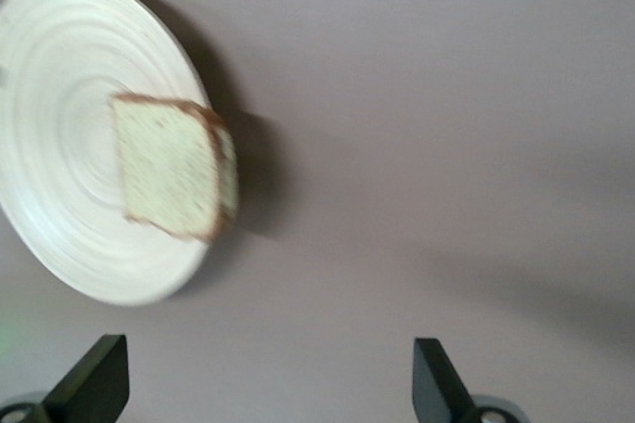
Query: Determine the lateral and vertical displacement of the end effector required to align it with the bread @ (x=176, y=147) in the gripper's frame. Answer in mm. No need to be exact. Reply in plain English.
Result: 86 mm to the left and 54 mm up in the gripper's own frame.
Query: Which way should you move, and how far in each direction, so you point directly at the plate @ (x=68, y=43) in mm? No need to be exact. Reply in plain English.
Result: Go 194 mm to the left and 141 mm up.
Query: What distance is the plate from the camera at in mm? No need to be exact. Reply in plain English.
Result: Close to 420 mm.
